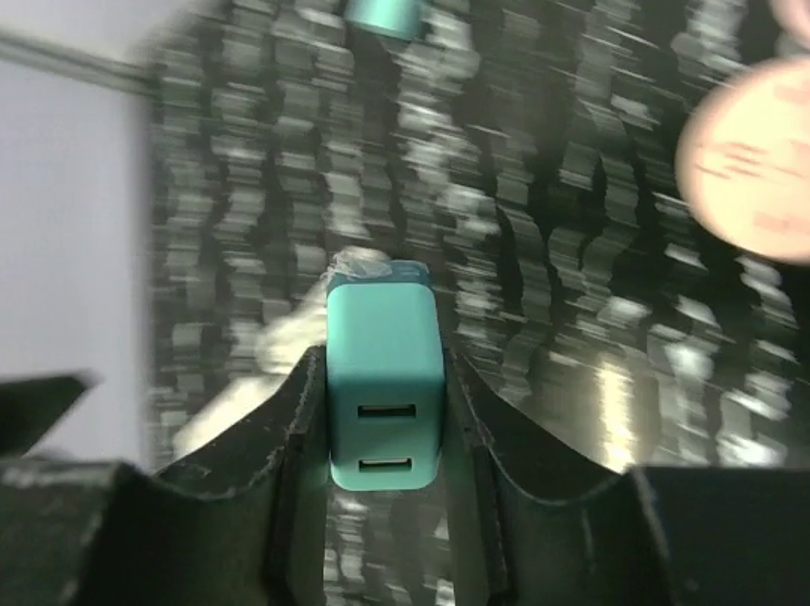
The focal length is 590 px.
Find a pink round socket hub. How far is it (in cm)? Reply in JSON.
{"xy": [773, 147], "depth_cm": 29.7}
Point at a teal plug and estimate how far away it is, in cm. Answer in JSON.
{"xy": [384, 344], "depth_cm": 12.9}
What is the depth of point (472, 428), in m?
0.093
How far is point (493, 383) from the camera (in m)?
0.435
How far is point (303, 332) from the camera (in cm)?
52.0
